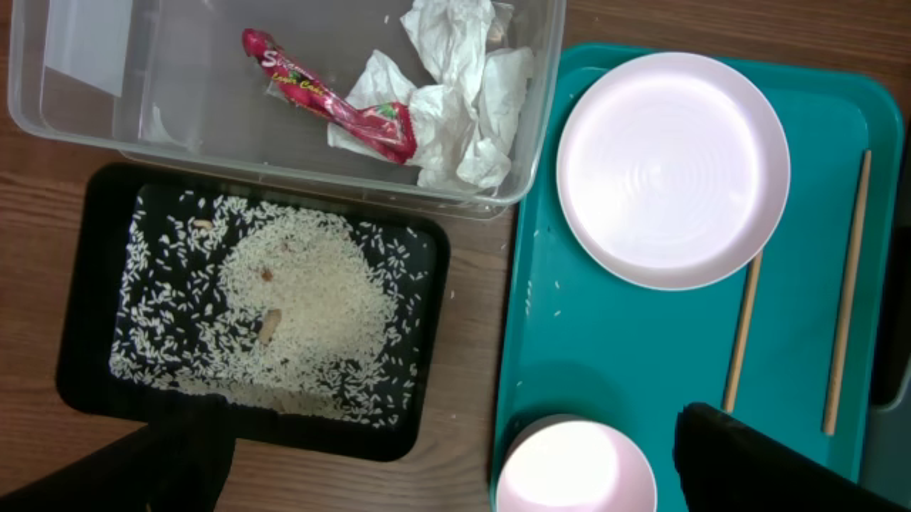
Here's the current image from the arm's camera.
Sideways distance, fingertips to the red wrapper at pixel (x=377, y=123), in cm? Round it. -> Left by 6 cm
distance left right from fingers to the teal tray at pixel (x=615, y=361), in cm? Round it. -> Right by 13 cm
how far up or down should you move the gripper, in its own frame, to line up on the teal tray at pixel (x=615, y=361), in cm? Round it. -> Down by 18 cm
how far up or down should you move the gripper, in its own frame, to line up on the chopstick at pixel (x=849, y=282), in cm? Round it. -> Down by 12 cm
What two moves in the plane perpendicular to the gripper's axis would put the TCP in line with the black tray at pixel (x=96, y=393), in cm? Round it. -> Left by 29 cm, down by 19 cm
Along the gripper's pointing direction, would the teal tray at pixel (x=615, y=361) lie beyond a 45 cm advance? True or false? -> False
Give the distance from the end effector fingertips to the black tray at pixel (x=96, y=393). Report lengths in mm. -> 408 mm
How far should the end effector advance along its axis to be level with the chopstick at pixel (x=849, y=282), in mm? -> 267 mm
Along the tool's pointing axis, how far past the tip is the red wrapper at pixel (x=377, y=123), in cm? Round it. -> 28 cm
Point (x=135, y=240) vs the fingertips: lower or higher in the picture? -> Higher
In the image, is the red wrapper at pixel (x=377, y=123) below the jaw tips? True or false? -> False
